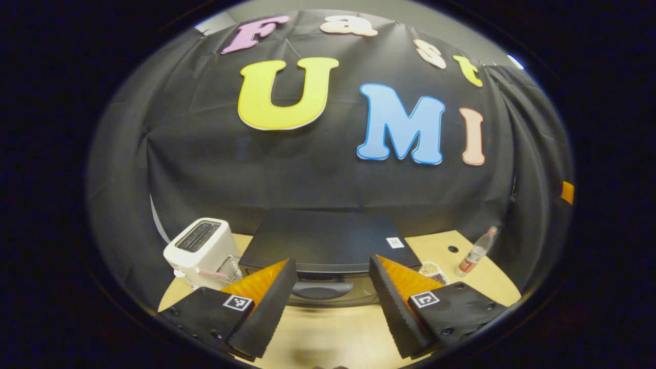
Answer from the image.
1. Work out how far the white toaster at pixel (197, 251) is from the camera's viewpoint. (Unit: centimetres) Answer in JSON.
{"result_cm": 25.7}
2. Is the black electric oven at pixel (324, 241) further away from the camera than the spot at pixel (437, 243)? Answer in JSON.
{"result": false}
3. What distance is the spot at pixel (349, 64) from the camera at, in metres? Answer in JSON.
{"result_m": 0.414}
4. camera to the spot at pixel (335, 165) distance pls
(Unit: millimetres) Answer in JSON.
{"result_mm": 532}
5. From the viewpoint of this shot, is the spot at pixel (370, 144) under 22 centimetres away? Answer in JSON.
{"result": false}
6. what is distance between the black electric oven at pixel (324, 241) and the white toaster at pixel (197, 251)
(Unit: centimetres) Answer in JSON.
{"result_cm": 30.1}
